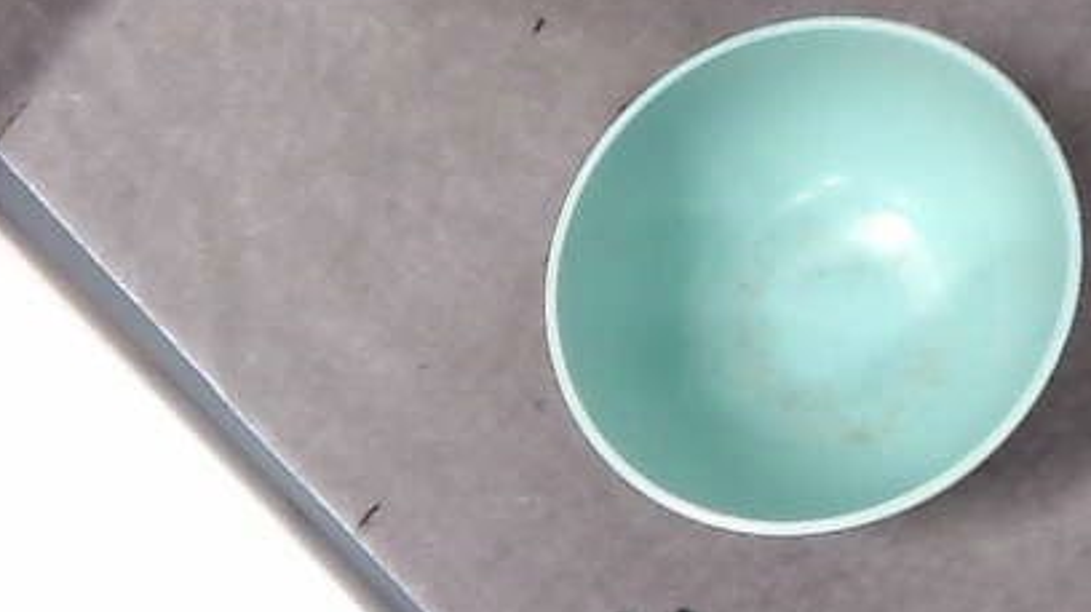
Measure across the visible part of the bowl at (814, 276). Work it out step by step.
True size ~ 12.2 cm
Edge pixels: (546, 276), (1081, 276)
Size in the image = 1081 - 546 = 535 px
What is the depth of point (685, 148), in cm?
30.2
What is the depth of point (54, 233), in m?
0.42
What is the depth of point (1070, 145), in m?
0.31
